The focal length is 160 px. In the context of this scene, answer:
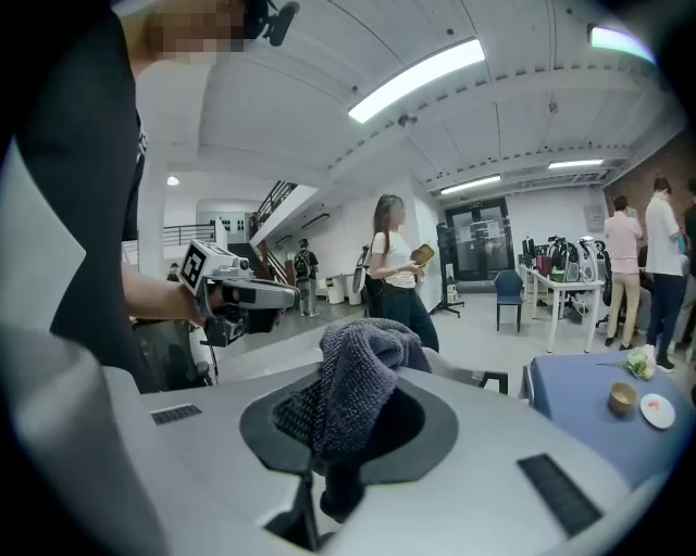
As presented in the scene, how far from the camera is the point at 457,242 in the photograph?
4.904m

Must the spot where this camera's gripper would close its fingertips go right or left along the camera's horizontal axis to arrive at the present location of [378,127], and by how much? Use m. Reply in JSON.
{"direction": "right", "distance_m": 0.366}

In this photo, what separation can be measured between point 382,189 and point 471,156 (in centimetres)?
199.9

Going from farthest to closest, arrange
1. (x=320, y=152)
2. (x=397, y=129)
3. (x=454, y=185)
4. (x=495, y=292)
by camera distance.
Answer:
(x=495, y=292)
(x=454, y=185)
(x=320, y=152)
(x=397, y=129)

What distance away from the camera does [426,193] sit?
3672 millimetres

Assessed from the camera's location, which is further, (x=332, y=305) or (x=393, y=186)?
(x=332, y=305)

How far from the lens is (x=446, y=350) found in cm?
185.3

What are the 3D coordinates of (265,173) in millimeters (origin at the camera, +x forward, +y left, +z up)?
(2015, 1281, 1579)

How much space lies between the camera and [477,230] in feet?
14.409

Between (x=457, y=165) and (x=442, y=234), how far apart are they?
1560mm

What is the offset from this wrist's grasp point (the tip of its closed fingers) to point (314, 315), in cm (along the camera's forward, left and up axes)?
(330.4, 79.8, -70.8)

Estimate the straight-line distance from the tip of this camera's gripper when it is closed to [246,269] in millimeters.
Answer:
238

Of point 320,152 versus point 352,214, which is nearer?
point 320,152

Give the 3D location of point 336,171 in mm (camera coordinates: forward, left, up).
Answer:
(2533, 278, 1884)

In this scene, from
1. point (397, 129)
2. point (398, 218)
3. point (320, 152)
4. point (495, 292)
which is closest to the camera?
point (398, 218)

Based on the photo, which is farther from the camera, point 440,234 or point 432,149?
point 440,234

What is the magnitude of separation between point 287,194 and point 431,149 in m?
3.524

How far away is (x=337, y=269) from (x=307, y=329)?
2.456 m

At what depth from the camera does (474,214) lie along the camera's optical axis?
437.2 centimetres

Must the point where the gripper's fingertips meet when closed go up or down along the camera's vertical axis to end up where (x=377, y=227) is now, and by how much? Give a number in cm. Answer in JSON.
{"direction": "up", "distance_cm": 46.9}

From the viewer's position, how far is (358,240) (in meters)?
4.099

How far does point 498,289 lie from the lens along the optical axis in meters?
2.152

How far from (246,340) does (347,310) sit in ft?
6.731

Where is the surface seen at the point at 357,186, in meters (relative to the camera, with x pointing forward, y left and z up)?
(3.253, -0.098, 2.015)

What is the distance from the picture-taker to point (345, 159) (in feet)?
7.706

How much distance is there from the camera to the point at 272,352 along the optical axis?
6.873ft

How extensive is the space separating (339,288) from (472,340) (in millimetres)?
3209
